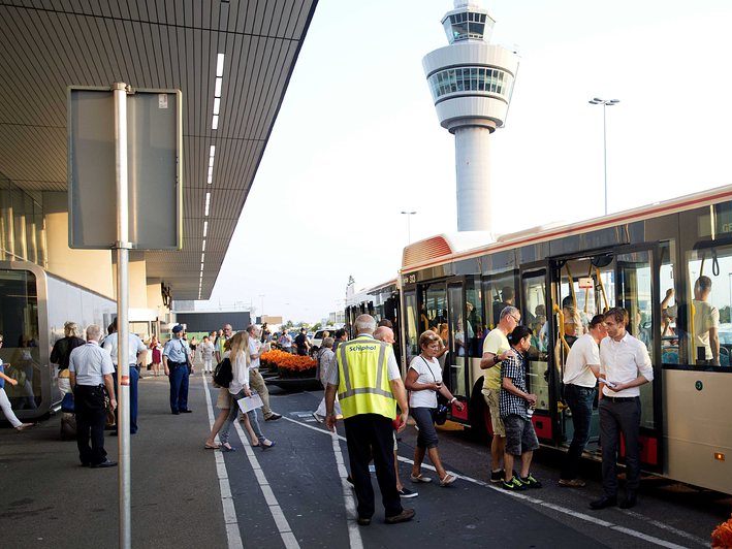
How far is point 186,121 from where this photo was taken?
18218 mm

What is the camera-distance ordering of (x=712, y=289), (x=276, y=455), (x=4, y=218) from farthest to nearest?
1. (x=4, y=218)
2. (x=276, y=455)
3. (x=712, y=289)

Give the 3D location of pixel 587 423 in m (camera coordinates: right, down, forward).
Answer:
(2.38, 1.60, 7.62)

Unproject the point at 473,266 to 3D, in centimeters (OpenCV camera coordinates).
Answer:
(163, -12, 1080)

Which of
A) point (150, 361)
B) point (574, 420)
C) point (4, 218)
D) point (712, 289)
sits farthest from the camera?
point (150, 361)

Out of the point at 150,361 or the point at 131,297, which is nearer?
the point at 150,361

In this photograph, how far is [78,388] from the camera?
377 inches

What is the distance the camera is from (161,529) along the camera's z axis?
21.3 feet

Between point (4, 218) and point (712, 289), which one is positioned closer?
point (712, 289)

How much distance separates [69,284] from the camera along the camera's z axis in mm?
17835

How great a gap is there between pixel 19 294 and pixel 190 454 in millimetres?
6434

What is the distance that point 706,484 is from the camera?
6316 mm

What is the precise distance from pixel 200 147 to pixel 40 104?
15.7ft

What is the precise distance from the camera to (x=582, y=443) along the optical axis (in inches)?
300

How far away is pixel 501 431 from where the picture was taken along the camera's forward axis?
25.4ft

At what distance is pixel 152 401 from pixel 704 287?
15191mm

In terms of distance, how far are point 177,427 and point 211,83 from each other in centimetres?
745

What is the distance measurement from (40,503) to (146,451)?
9.86 ft

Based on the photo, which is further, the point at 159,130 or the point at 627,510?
the point at 627,510

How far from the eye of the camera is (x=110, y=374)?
31.8 ft

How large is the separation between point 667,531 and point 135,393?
9511 millimetres

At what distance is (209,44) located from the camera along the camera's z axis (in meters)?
13.6

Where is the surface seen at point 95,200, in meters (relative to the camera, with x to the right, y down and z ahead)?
(-1.52, -0.41, 4.04)
